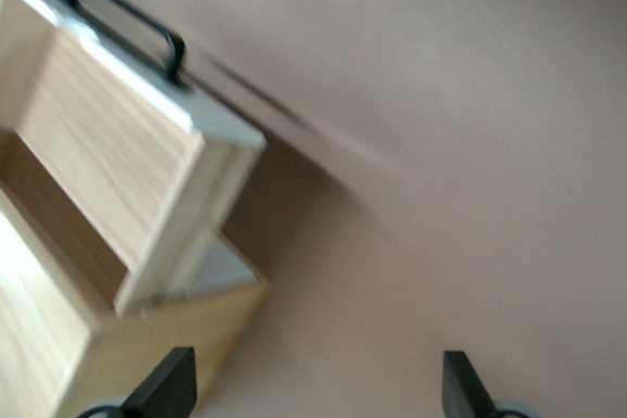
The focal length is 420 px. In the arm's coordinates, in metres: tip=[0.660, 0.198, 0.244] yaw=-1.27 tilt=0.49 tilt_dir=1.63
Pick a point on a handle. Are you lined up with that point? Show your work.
Handle: pixel (177, 47)
Spot straight below the gripper: (458, 270)
Gap right in the picture ~ -0.245 m
Gap up in the picture ~ 0.214 m
Picture right, in the arm's axes = (cos(yaw), sin(yaw)) = (cos(-1.27), sin(-1.27)) = (0.296, -0.955)
Picture up, in the arm's axes = (-sin(yaw), cos(yaw)) = (0.955, 0.296)
Move = gap right * picture right + gap up * picture up = -0.245 * (0.296, -0.955) + 0.214 * (0.955, 0.296) = (0.132, 0.297) m
Target = tip + move = (0.660, 0.198) + (0.132, 0.297) = (0.792, 0.495) m
Length of the move = sqrt(0.132**2 + 0.297**2) = 0.325 m
Lined up (within 0.02 m)? 0.325 >= 0.02, so no
